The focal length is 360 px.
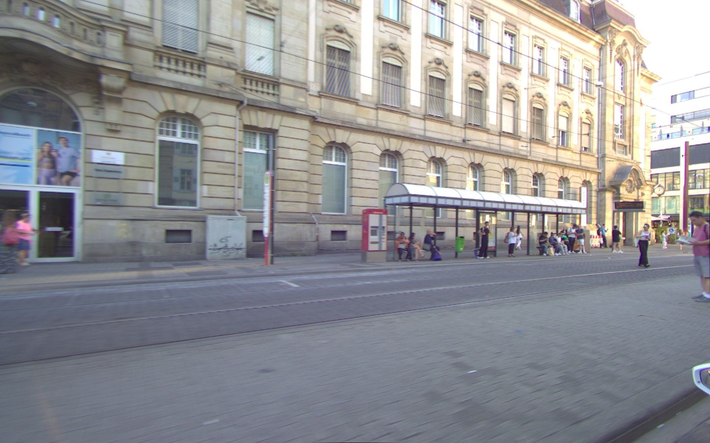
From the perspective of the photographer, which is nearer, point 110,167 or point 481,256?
point 110,167

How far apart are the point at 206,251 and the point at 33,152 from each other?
6174 mm

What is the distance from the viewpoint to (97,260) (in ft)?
38.9

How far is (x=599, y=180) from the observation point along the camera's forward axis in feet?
103

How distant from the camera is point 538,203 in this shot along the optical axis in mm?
17879

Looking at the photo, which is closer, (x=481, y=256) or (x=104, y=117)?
(x=104, y=117)

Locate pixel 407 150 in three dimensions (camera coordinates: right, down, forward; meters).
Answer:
(2.82, -4.05, 20.72)

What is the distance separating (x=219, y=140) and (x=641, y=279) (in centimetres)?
1453

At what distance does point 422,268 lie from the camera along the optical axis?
11.5 metres

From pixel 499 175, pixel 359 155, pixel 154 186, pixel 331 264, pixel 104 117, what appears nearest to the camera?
pixel 331 264

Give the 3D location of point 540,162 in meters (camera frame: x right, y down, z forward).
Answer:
(13.70, -4.42, 27.32)

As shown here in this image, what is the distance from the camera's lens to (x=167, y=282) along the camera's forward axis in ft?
27.1

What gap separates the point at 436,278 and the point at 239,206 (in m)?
9.37

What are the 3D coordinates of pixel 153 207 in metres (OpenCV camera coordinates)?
(-7.48, -0.59, 13.36)

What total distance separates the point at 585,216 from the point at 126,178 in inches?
1309

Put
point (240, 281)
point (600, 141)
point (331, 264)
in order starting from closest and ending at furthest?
point (240, 281) < point (331, 264) < point (600, 141)

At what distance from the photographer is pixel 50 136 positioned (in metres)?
12.2

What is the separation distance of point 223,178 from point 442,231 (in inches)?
509

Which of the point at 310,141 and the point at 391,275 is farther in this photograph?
the point at 310,141

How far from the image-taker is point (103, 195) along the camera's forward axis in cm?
1258

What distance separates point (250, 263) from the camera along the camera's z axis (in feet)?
38.3

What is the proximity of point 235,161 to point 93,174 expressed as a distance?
4.84m

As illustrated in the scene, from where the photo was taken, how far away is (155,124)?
13.9 metres
